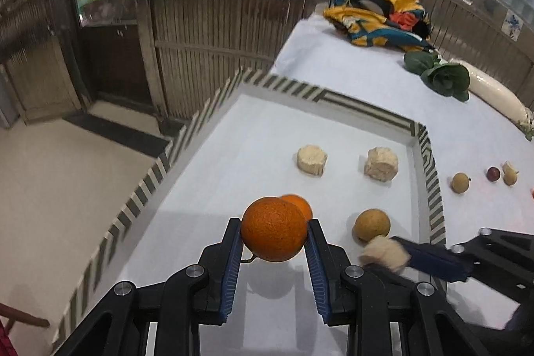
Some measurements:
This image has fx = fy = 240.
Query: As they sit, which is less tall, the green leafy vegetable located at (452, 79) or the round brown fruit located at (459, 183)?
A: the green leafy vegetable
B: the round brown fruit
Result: B: the round brown fruit
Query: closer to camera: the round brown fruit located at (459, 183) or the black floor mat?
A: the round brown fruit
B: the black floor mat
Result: A: the round brown fruit
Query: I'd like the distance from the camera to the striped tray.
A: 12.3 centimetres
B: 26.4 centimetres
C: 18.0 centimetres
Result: B: 26.4 centimetres
